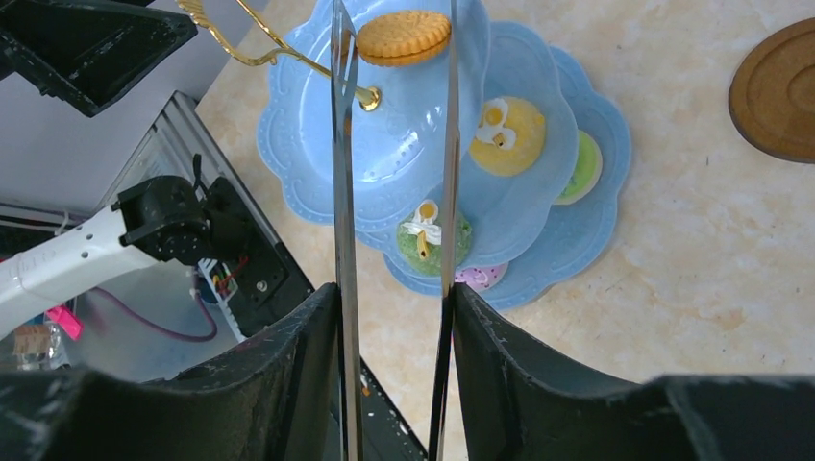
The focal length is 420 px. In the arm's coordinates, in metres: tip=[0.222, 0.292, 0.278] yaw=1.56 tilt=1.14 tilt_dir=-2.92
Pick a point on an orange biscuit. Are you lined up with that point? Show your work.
Orange biscuit: pixel (403, 36)
Where the gripper would land if it went straight down: (529, 311)
Gap right in the image ≈ -0.004 m
Gap up in the image ≈ 0.115 m
Image right, in the arm's axes = (cos(yaw), sin(yaw)) = (cos(1.56), sin(1.56)) = (0.011, 1.000)
Image up, in the arm's axes = (-sin(yaw), cos(yaw)) = (-1.000, 0.011)
Move = gap right × image right + gap up × image up = -0.004 × (0.011, 1.000) + 0.115 × (-1.000, 0.011) = (-0.115, -0.003) m
New position = tip + move = (0.222, 0.292) + (-0.115, -0.003) = (0.107, 0.289) m
Distance to move = √((-0.115)² + (-0.003)²) = 0.115 m
Lined up (within 0.02 m)? 0.115 ≥ 0.02, so no
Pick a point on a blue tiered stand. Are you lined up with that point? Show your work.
Blue tiered stand: pixel (404, 135)
Where the gripper would land if it went straight down: (529, 311)
Gap right in the image ≈ -0.024 m
Gap up in the image ≈ 0.087 m
Image right, in the arm's axes = (cos(yaw), sin(yaw)) = (cos(1.56), sin(1.56)) = (0.011, 1.000)
Image up, in the arm's axes = (-sin(yaw), cos(yaw)) = (-1.000, 0.011)
Move = gap right × image right + gap up × image up = -0.024 × (0.011, 1.000) + 0.087 × (-1.000, 0.011) = (-0.087, -0.023) m
New position = tip + move = (0.222, 0.292) + (-0.087, -0.023) = (0.135, 0.269) m
Distance to move = √((-0.087)² + (-0.023)²) = 0.090 m
Lined up (within 0.02 m)? 0.090 ≥ 0.02, so no
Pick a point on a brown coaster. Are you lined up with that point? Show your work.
Brown coaster: pixel (778, 92)
Where the gripper would land if it went straight down: (529, 311)
Gap right in the image ≈ 0.197 m
Gap up in the image ≈ 0.159 m
Image right, in the arm's axes = (cos(yaw), sin(yaw)) = (cos(1.56), sin(1.56)) = (0.011, 1.000)
Image up, in the arm's axes = (-sin(yaw), cos(yaw)) = (-1.000, 0.011)
Move = gap right × image right + gap up × image up = 0.197 × (0.011, 1.000) + 0.159 × (-1.000, 0.011) = (-0.157, 0.199) m
New position = tip + move = (0.222, 0.292) + (-0.157, 0.199) = (0.065, 0.491) m
Distance to move = √((-0.157)² + 0.199²) = 0.253 m
Lined up (within 0.02 m)? 0.253 ≥ 0.02, so no
